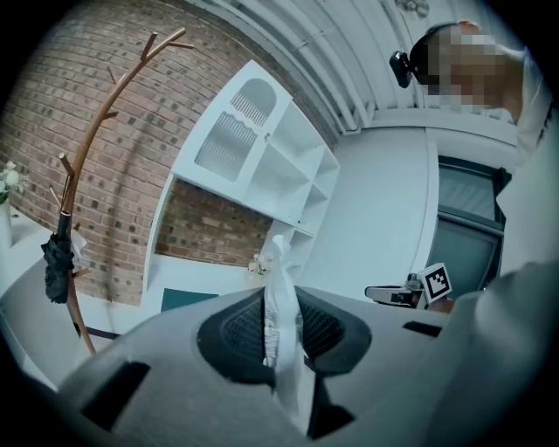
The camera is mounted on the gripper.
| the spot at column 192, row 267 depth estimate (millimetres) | 677 |
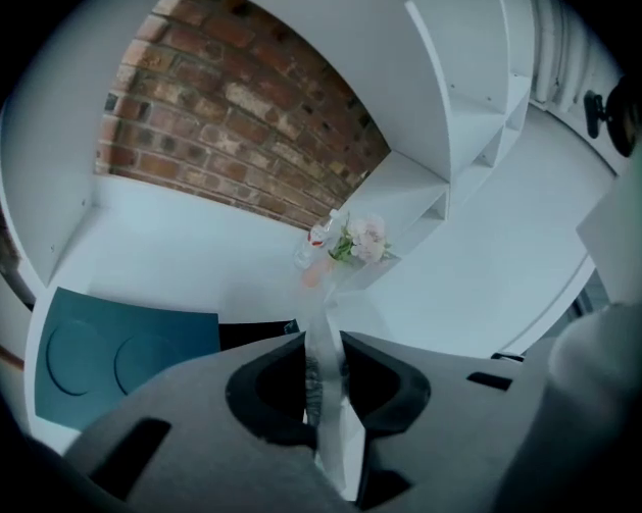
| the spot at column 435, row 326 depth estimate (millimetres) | 528 |
